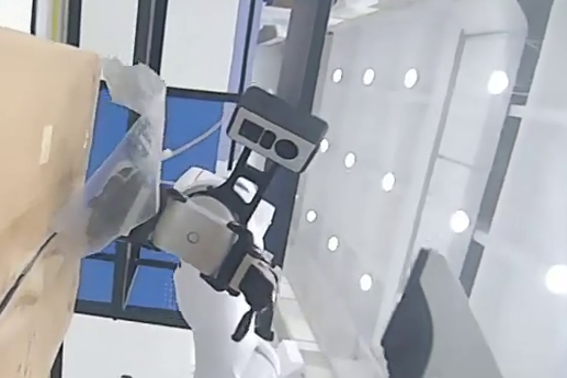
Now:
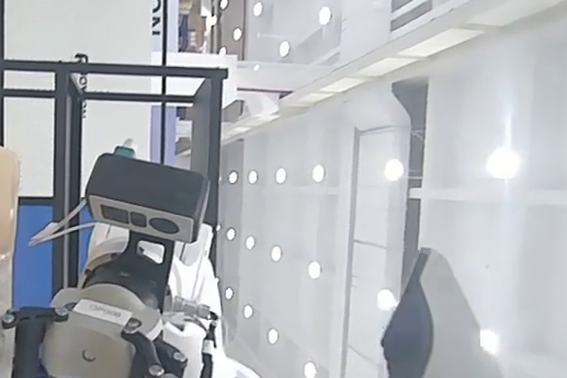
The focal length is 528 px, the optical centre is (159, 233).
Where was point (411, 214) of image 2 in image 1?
[508, 134]
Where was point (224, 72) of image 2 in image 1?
out of view
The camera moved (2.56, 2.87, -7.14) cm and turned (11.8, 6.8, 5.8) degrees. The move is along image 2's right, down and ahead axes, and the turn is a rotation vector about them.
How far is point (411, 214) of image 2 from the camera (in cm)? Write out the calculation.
Same point in image 1: (508, 134)
Lens distortion: too large to triangulate
Depth ≈ 554.4 cm
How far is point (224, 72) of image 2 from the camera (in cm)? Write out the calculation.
Same point in image 1: out of view, so can't triangulate
Depth ≈ 113.3 cm
